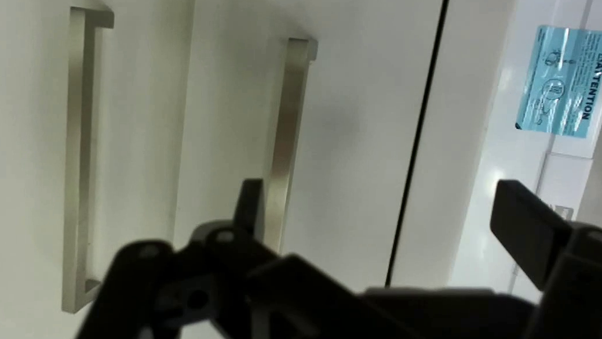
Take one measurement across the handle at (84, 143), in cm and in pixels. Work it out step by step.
Real size ~ 24.0 cm
Edges: (75, 312), (92, 10)
Apparent size = sqrt((92 - 75)**2 + (312 - 10)**2) = 302 px
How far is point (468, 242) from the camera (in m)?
0.433
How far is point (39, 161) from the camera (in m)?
0.361
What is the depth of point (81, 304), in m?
0.353
